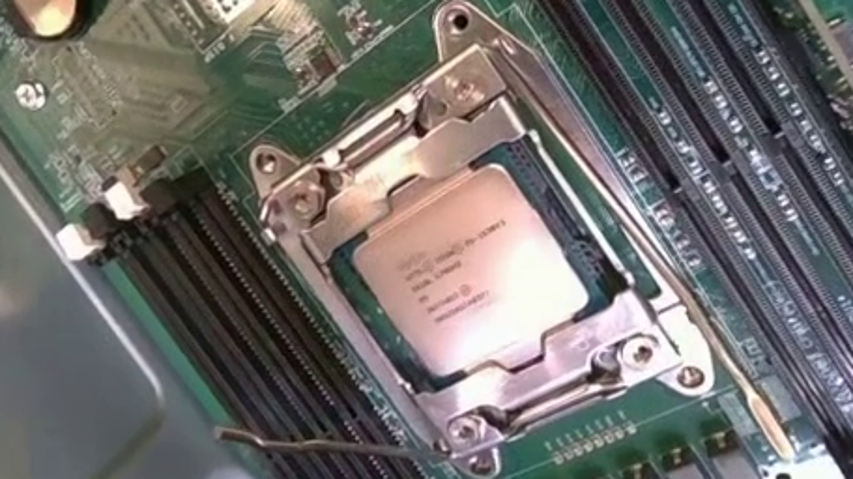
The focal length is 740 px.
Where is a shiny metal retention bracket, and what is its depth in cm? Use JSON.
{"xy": [455, 113], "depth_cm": 16.2}
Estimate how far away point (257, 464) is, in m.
0.216
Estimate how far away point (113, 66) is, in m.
0.190
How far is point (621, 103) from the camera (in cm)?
15.1
